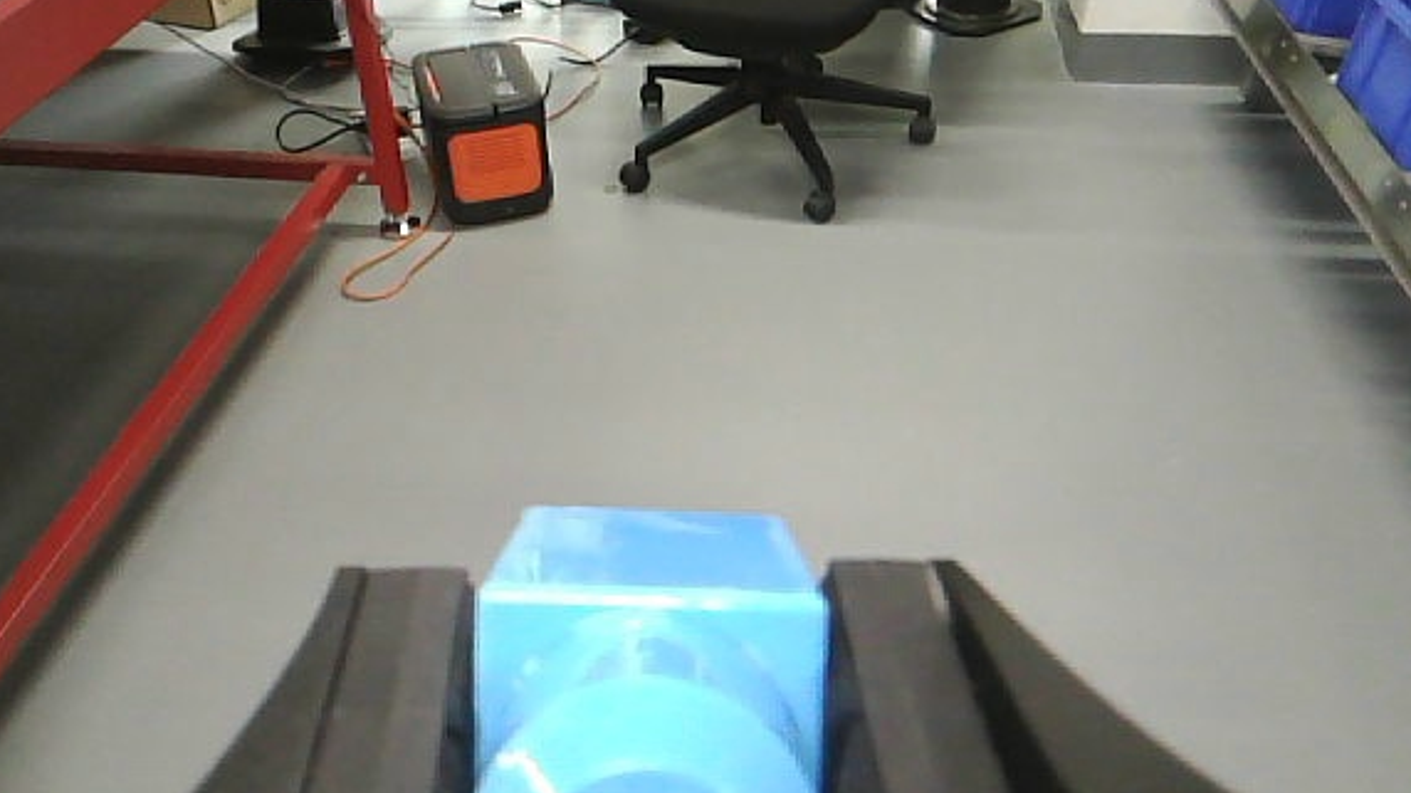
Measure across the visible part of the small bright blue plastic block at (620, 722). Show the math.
True size ≈ 2.8 cm
Opposite edges: (475, 718), (824, 728)
Size in the image = sqrt((824 - 475)^2 + (728 - 718)^2) = 349 px
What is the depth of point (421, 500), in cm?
174.1
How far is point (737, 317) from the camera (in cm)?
206.1
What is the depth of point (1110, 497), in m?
1.685
